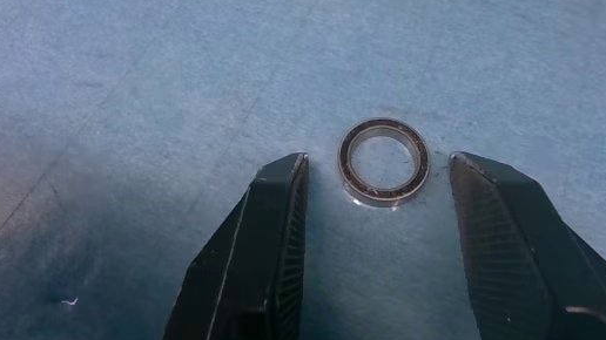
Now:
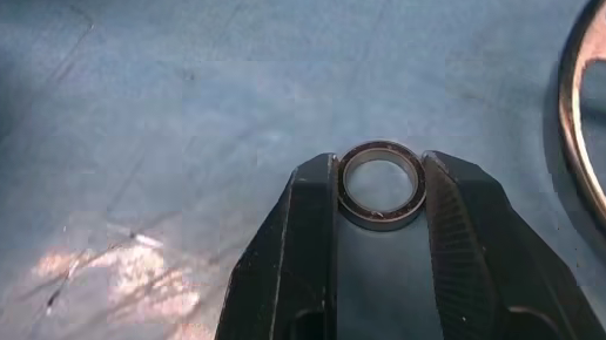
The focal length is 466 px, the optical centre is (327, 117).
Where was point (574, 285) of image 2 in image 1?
on the gripper
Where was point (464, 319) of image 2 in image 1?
on the gripper
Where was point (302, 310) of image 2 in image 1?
on the gripper
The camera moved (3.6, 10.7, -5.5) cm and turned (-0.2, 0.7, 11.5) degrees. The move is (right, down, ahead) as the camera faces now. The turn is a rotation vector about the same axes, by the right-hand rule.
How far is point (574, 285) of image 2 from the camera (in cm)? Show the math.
In image 1: it moves with the camera, so can't triangulate
Depth by eye: about 6.4 cm
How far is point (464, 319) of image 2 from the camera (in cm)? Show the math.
In image 1: it moves with the camera, so can't triangulate
Depth by eye: about 7.1 cm
